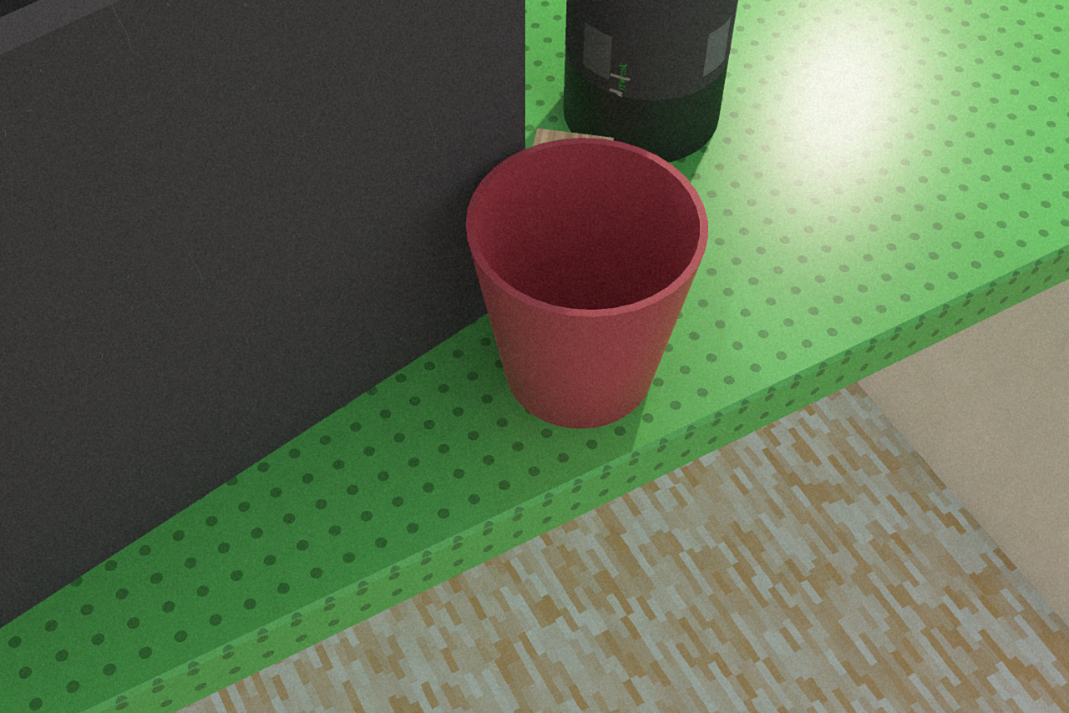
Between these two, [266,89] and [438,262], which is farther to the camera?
[438,262]

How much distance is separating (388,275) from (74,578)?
0.526 feet

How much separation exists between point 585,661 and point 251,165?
3.074 feet

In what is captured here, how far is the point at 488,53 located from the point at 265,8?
0.323 feet

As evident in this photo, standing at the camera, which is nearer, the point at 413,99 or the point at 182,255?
the point at 182,255

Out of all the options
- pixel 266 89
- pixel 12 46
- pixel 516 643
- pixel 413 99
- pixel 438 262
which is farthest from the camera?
pixel 516 643

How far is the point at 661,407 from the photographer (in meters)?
0.524

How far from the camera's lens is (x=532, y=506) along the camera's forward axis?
49.9cm

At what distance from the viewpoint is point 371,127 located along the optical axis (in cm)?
42.8

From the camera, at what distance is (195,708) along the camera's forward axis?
1.227 metres

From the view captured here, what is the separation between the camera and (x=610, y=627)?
4.198ft

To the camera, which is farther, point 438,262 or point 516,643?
point 516,643

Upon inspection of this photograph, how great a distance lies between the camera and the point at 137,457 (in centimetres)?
45.5

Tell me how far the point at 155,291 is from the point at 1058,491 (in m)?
1.020

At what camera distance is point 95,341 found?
0.405 metres

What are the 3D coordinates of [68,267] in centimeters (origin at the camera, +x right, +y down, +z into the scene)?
(-13.6, -2.6, 37.8)

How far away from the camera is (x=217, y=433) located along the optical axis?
1.569ft

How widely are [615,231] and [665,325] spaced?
63 mm

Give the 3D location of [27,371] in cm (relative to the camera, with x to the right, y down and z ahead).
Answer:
(-15.4, 0.5, 39.4)

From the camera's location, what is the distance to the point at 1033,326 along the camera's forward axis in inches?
45.38

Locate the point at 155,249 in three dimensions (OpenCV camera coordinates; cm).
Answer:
(-11.6, -3.3, 39.7)

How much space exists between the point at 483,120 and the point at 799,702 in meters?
0.914

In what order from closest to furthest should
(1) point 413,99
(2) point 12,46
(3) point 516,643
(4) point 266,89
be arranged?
(2) point 12,46 → (4) point 266,89 → (1) point 413,99 → (3) point 516,643
